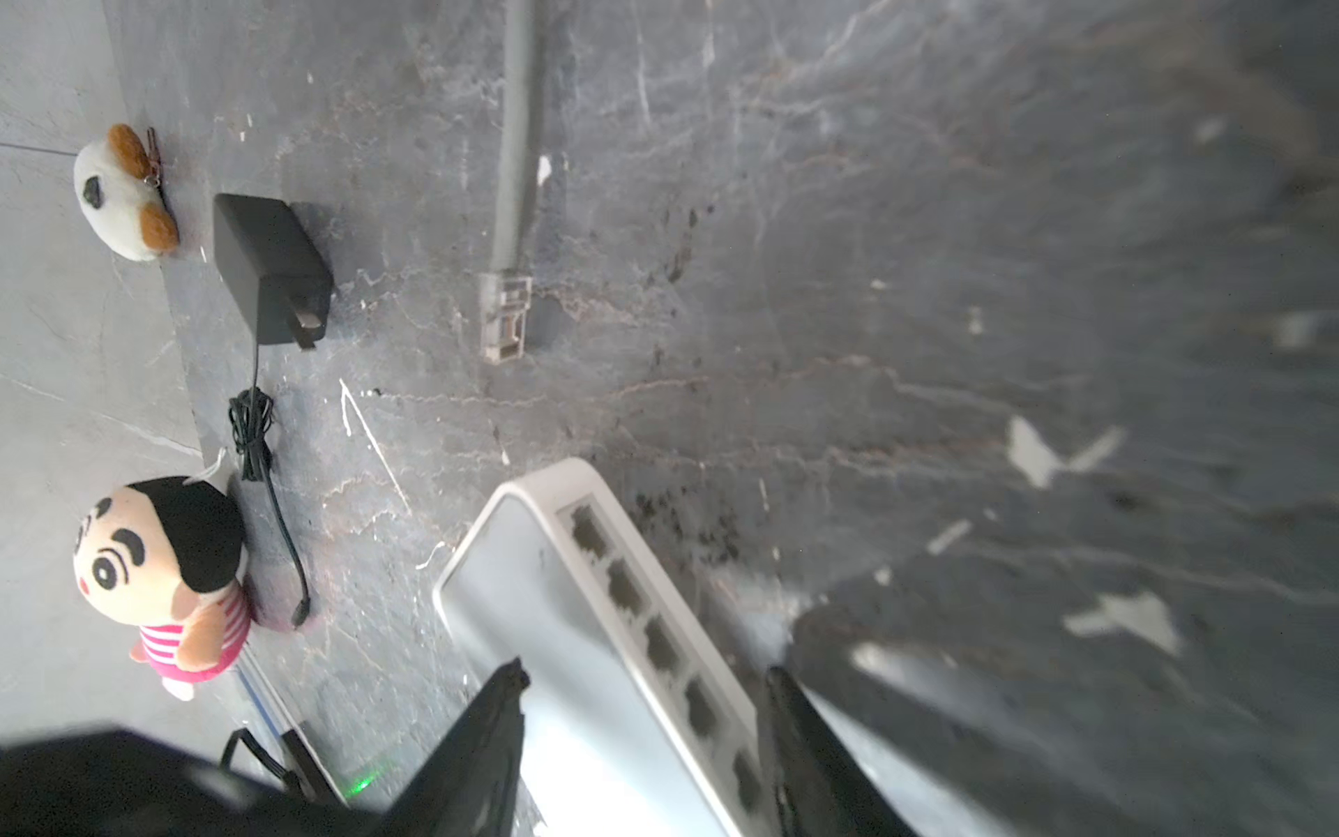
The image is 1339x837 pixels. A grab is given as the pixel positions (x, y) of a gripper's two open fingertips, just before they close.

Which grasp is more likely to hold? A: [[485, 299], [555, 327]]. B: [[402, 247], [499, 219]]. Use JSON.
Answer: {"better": "A", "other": "misses"}

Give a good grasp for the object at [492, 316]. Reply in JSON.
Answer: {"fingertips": [[462, 317], [588, 308]]}

